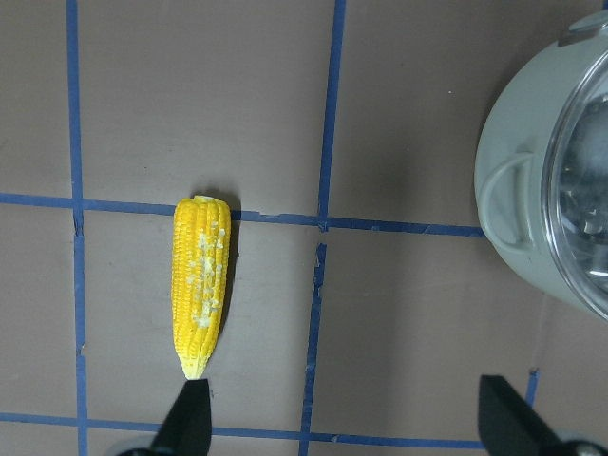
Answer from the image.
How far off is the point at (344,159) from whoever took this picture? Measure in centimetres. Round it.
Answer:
42
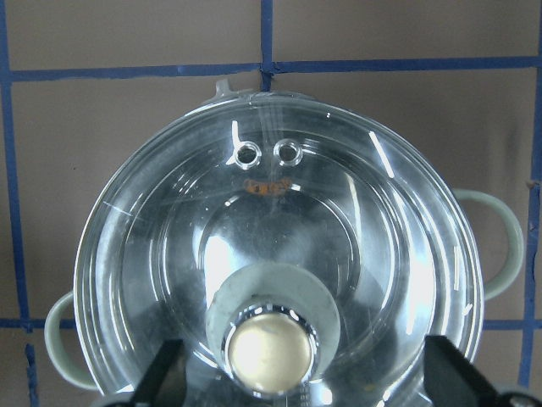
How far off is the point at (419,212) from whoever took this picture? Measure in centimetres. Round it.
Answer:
24
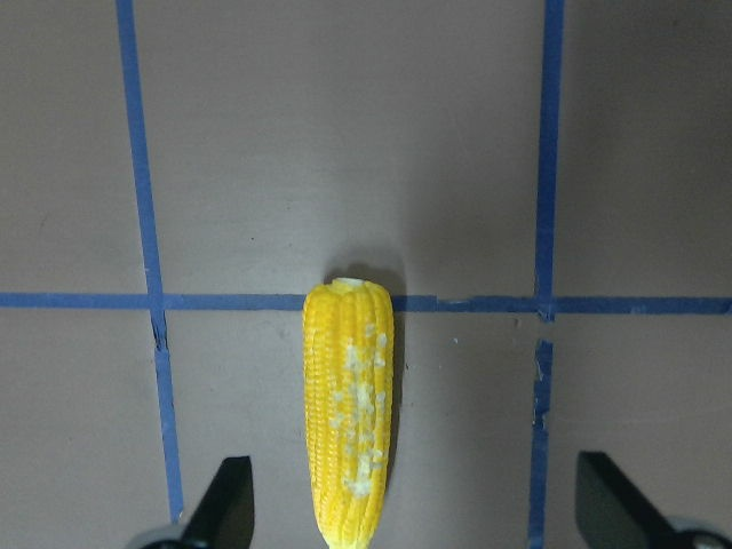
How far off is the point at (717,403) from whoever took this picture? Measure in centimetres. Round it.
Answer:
31
